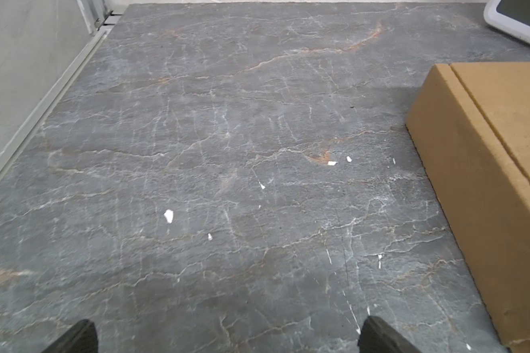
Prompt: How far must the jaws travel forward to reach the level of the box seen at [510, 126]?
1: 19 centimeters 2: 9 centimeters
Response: 2

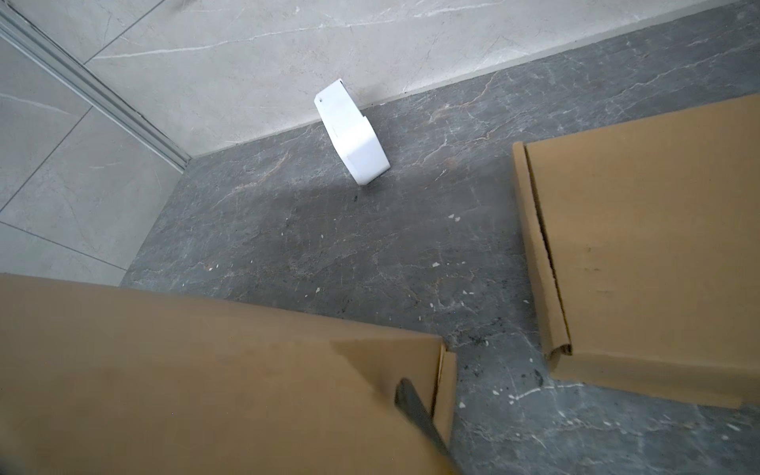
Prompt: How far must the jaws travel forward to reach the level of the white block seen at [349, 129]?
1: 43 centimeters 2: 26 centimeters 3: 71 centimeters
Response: 2

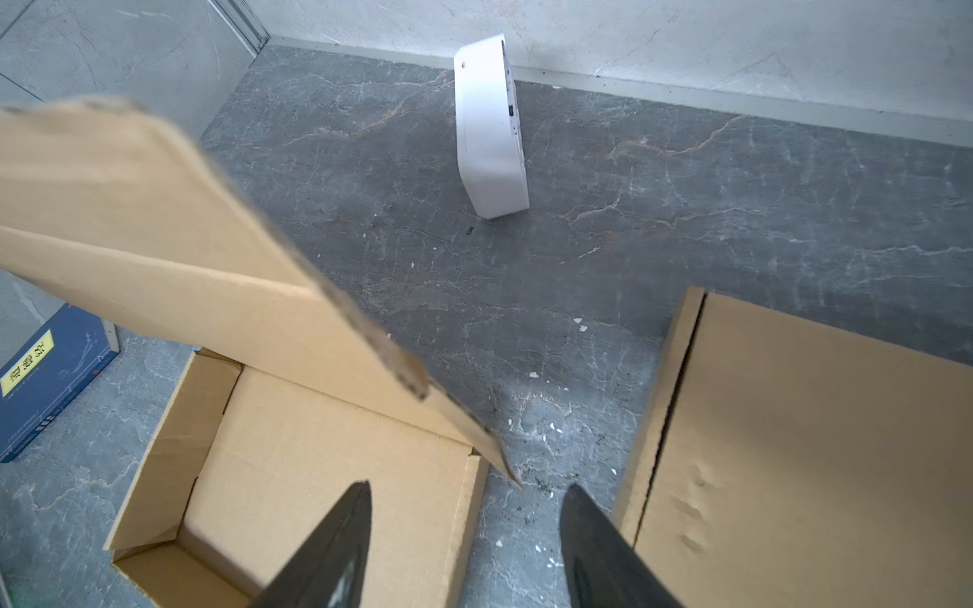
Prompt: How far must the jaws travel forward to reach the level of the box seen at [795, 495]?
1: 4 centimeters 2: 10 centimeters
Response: 1

